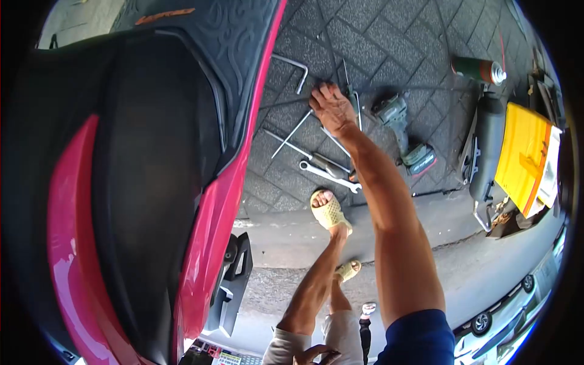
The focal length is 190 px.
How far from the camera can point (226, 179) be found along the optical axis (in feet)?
0.740

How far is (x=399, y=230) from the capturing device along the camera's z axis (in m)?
0.199

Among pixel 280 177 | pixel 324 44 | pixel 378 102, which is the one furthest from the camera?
pixel 280 177

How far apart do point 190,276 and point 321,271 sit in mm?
426

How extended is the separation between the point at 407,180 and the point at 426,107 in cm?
26.8

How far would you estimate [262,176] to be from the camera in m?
0.662

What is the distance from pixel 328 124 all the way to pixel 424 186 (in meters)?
0.475

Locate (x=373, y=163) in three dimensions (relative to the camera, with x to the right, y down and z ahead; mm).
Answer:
(144, -22, 287)

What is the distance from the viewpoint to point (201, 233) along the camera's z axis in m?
0.198

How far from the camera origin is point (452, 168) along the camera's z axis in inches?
20.15

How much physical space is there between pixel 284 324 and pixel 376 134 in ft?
1.909

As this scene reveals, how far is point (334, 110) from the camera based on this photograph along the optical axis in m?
0.416

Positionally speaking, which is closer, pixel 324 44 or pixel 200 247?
pixel 200 247

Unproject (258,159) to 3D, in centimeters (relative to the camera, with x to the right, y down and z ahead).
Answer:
(-9.4, -5.8, 63.0)

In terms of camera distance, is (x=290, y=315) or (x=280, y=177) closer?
(x=290, y=315)

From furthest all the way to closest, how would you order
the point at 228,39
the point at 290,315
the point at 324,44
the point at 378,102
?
the point at 378,102 → the point at 324,44 → the point at 290,315 → the point at 228,39

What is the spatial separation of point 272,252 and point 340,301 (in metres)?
0.485

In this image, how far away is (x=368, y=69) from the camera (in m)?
0.427

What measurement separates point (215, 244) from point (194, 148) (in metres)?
0.121

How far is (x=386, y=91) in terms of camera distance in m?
0.450

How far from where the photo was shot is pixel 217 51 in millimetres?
194

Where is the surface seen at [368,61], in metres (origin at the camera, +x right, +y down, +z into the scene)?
(0.228, -0.320, 0.416)

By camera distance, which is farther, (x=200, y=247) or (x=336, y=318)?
(x=336, y=318)
